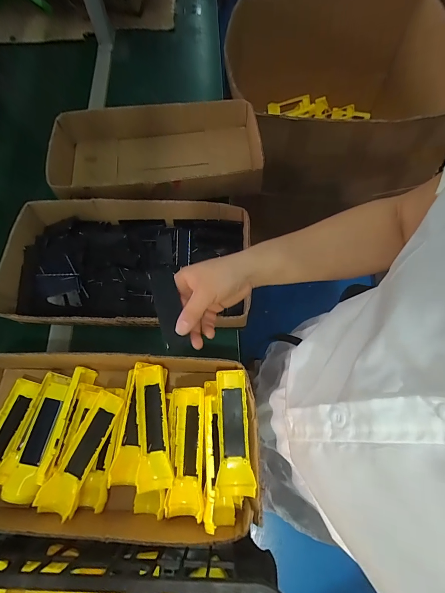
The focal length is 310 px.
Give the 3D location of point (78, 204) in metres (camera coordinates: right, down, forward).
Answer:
(-0.277, -0.177, 0.591)

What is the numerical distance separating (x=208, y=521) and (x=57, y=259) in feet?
1.596

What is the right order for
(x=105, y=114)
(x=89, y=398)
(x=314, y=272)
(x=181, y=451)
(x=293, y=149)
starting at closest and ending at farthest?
(x=314, y=272)
(x=181, y=451)
(x=89, y=398)
(x=105, y=114)
(x=293, y=149)

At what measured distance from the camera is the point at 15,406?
50.2 centimetres

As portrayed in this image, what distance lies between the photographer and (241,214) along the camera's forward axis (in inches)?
22.66

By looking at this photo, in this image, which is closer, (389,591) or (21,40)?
(389,591)

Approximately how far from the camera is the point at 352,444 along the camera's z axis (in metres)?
0.208

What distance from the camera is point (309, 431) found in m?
0.247

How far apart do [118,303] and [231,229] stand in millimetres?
254

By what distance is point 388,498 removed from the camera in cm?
18.2

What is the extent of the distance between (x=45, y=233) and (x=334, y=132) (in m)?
0.672

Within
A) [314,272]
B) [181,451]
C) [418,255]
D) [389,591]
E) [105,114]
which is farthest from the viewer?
[105,114]

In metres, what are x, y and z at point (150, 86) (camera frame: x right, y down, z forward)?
(-0.221, -0.641, 0.938)

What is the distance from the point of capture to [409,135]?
2.431ft

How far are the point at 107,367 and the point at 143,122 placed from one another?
571 mm

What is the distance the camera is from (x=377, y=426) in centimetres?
19.9

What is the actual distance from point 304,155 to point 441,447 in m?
0.772

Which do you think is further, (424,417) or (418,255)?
(418,255)

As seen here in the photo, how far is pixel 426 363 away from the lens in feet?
0.624

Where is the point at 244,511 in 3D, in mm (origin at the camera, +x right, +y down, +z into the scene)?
(30, 292, 416)

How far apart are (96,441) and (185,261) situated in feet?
1.081

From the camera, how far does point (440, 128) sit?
738mm
